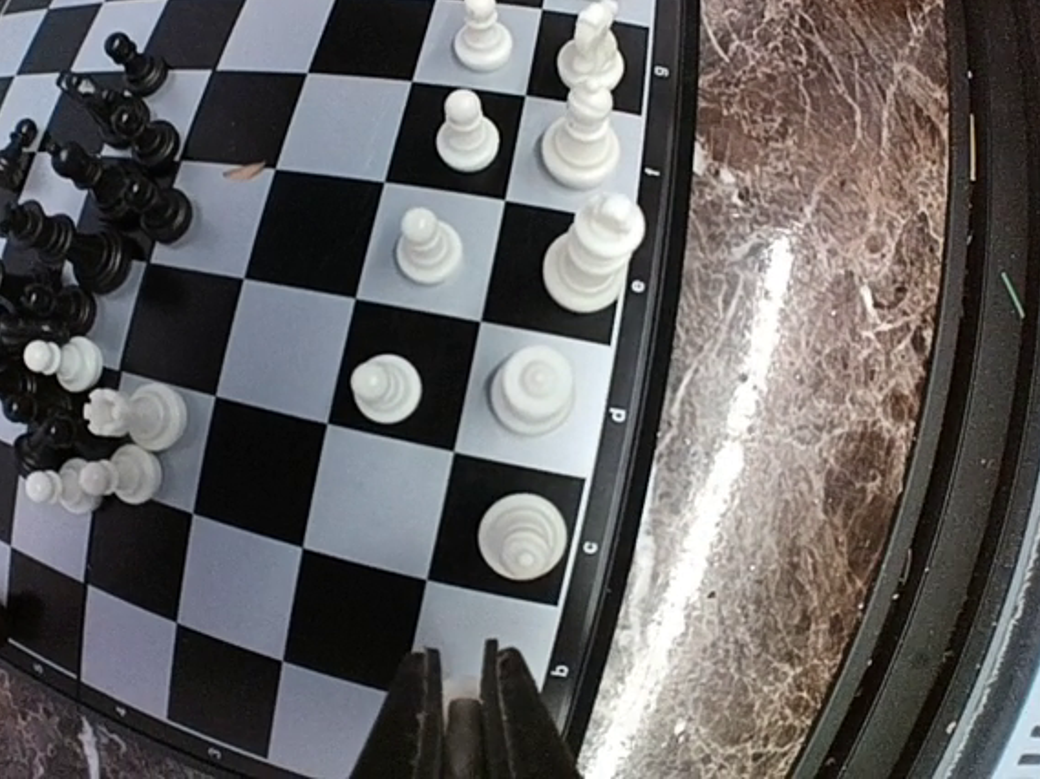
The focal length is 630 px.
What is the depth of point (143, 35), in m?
0.179
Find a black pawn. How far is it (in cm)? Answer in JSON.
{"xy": [145, 70], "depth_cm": 16.6}
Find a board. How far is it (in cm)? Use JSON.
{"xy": [234, 615], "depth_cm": 14.5}
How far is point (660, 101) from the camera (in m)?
0.154
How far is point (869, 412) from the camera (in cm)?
15.1
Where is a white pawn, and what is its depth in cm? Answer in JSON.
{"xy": [466, 139], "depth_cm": 14.8}
